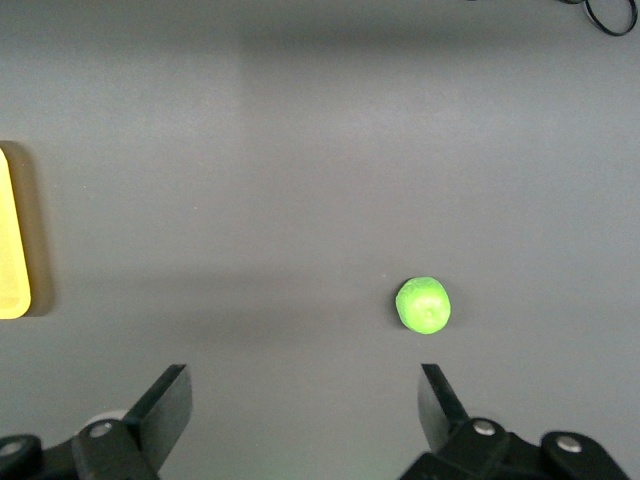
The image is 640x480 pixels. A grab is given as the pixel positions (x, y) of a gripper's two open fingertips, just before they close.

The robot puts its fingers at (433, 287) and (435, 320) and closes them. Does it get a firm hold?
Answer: No

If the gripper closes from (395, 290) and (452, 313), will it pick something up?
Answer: Yes

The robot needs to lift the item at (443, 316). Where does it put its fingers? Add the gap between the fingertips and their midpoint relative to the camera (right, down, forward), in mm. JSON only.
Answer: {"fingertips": [[396, 322], [450, 287]], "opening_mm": 90, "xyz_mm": [141, 90, 543]}

